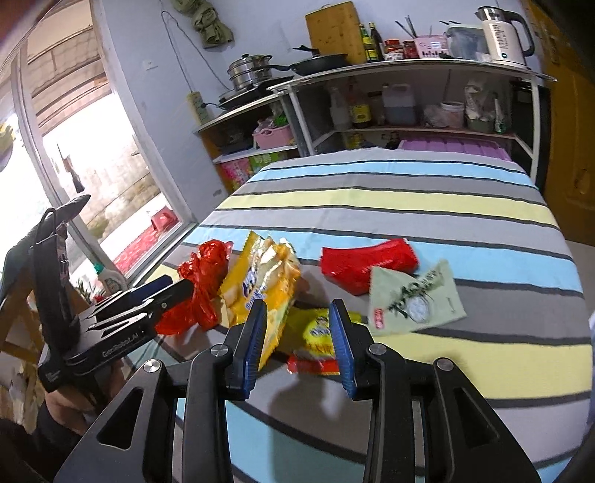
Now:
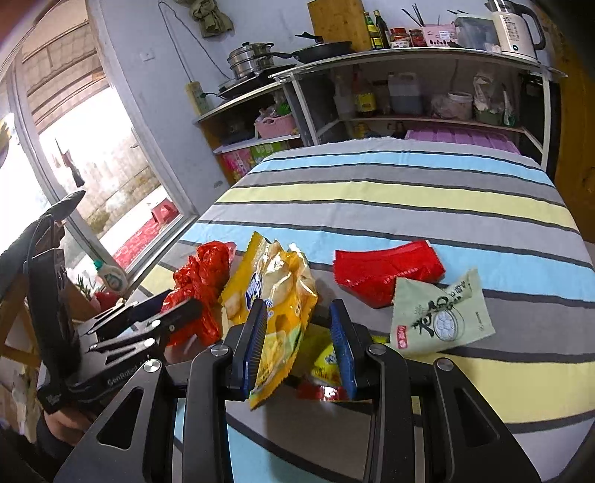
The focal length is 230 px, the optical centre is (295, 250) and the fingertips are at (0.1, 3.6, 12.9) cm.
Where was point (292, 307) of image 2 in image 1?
[282, 288]
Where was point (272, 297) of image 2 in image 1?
[265, 282]
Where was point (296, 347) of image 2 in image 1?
[284, 320]
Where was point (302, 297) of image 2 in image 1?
[289, 275]
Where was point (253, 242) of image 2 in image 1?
[249, 240]
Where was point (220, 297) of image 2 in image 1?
[219, 290]
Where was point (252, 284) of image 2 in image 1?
[248, 275]
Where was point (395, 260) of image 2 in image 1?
[375, 255]
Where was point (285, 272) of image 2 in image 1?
[276, 261]
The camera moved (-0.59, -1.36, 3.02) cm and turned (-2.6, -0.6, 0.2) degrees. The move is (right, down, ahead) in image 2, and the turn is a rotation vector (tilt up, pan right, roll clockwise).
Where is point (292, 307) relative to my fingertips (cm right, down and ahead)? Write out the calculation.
Match in image 1: (282, 288)
Lens distortion: small
Without the rotation = (282, 288) rotated by (2.6, 0.6, -0.2) degrees = (285, 277)
Shift in y = 277 - 307 = -30 px
Pixels from centre = 277 - 250 = 27 px
Depth = (focal length * move down - pixels from centre * move ahead) / shift = (230 * (-1.36) - 27 * 3.02) / (-30) = (-312.8 - 81.54) / (-30) = -394.34 / (-30) = 13.1 cm
Right of the camera = (x - centre x) * depth / focal length = (292 - 295) * 13.1 / 230 = -0.2 cm
Down from the camera = (y - centre y) * depth / focal length = (307 - 250) * 13.1 / 230 = 3.2 cm
Offset = (right, down, depth) - fingertips = (-0.2, 3.2, 13.1) - (0.1, 3.6, 12.9) = (-0.3, -0.4, 0.2) cm
Is that point where the fingertips would close? yes
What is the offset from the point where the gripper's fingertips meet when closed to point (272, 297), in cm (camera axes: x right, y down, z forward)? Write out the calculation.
Match in image 1: (265, 282)
Lens distortion: small
Without the rotation = (265, 282) rotated by (2.6, 0.6, -0.2) degrees = (268, 271)
Shift in y = 271 - 297 = -26 px
Pixels from centre = 271 - 250 = 21 px
Depth = (focal length * move down - pixels from centre * move ahead) / shift = (230 * (-1.36) - 21 * 3.02) / (-26) = (-312.8 - 63.42) / (-26) = -376.22 / (-26) = 14.5 cm
Right of the camera = (x - centre x) * depth / focal length = (272 - 295) * 14.5 / 230 = -1.4 cm
Down from the camera = (y - centre y) * depth / focal length = (297 - 250) * 14.5 / 230 = 3.0 cm
Offset = (right, down, depth) - fingertips = (-1.4, 3.0, 14.5) - (0.1, 3.6, 12.9) = (-1.5, -0.6, 1.6) cm
Is that point where the fingertips would close? no
